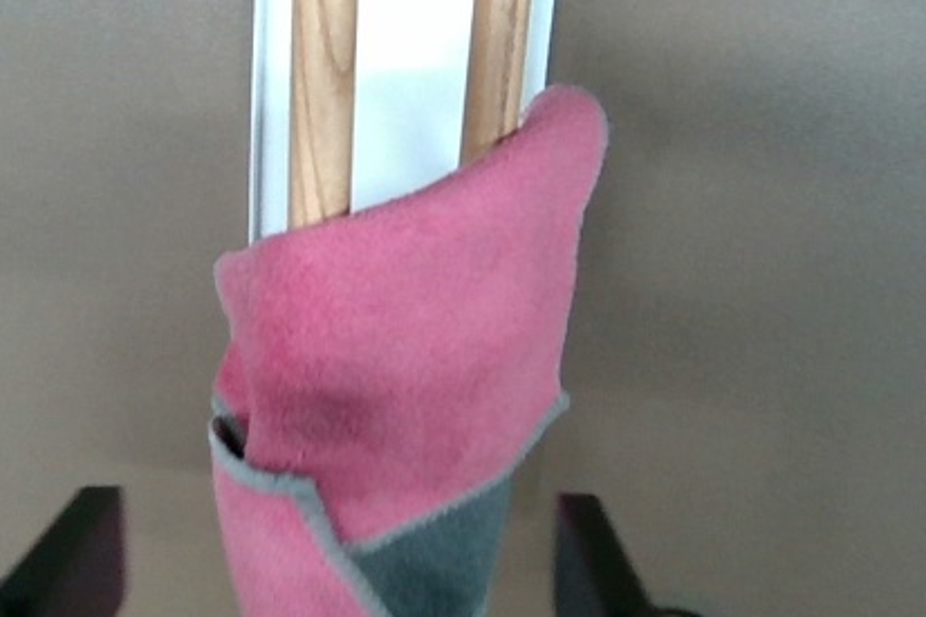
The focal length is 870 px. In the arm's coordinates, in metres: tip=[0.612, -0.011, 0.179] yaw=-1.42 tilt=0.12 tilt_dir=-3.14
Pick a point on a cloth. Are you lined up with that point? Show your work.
Cloth: at (389, 380)
Spot straight below the gripper: (353, 435)
Error right in the picture ≈ 0.008 m
Error up in the picture ≈ 0.012 m
Picture right, in the arm's axes = (cos(yaw), sin(yaw)) = (cos(-1.42), sin(-1.42)) = (0.150, -0.989)
Picture up, in the arm's axes = (-sin(yaw), cos(yaw)) = (0.989, 0.150)
Move = error right · picture right + error up · picture up = 0.008 · (0.150, -0.989) + 0.012 · (0.989, 0.150) = (0.013, -0.006) m
Target = tip + move = (0.612, -0.011) + (0.013, -0.006) = (0.625, -0.017) m
Length of the move = √(0.013² + (-0.006)²) = 0.014 m
Lined up (within 0.02 m)? 0.014 < 0.02, so yes
